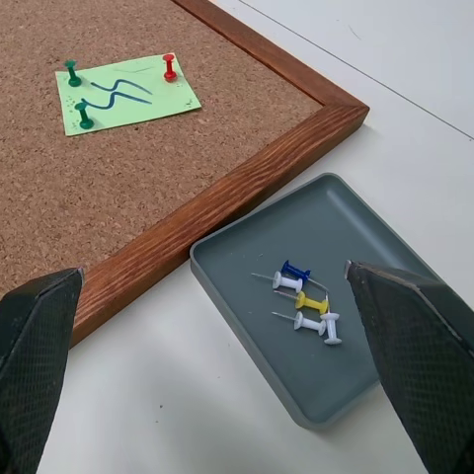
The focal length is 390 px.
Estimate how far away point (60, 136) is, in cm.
20.8
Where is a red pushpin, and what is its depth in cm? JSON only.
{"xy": [170, 73], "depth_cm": 22.6}
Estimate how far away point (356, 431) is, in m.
0.152
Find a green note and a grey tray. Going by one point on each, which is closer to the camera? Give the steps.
Green note: pixel (126, 93), depth ≈ 22.4 cm
Grey tray: pixel (332, 216), depth ≈ 19.6 cm
Compare the depths: 19.6 < 22.4
Closer to the camera: grey tray
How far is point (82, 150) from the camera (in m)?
0.203
